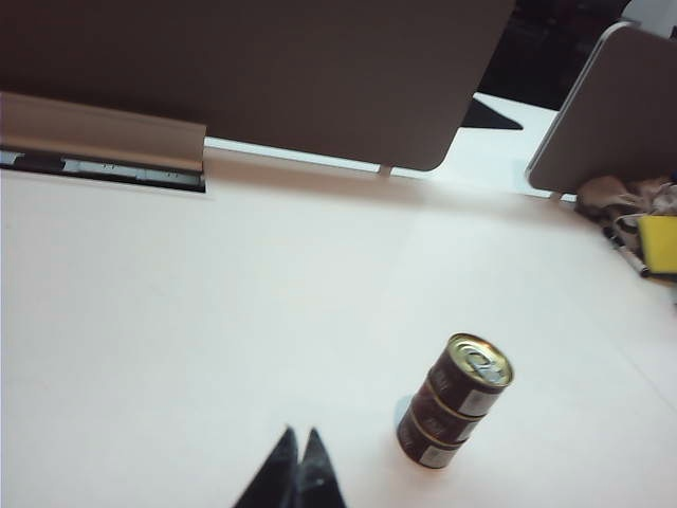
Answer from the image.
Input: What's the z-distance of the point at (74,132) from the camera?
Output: 24.8 inches
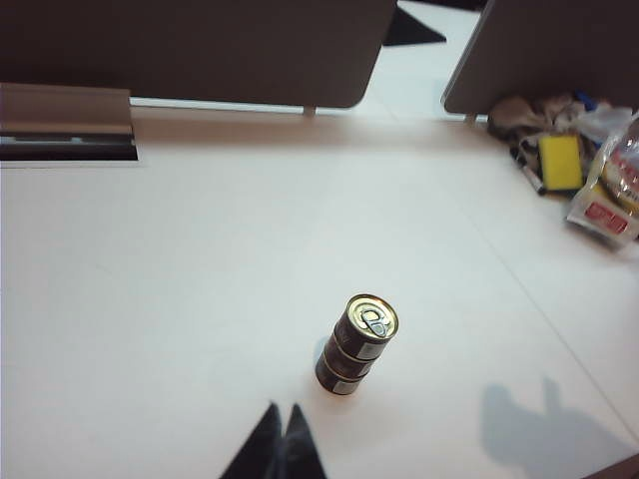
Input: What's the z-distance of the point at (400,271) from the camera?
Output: 25.3 inches
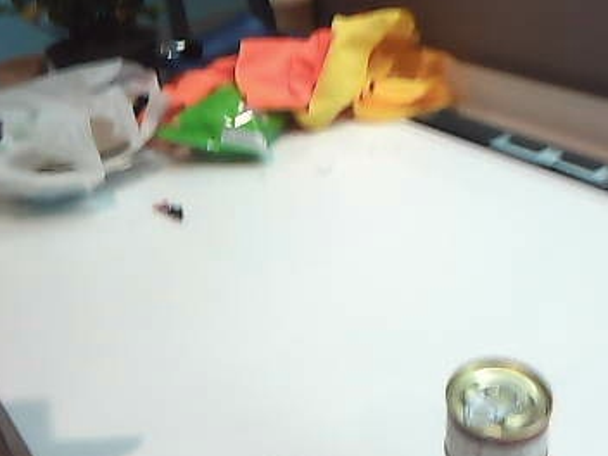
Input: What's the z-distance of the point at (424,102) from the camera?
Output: 40.1 inches
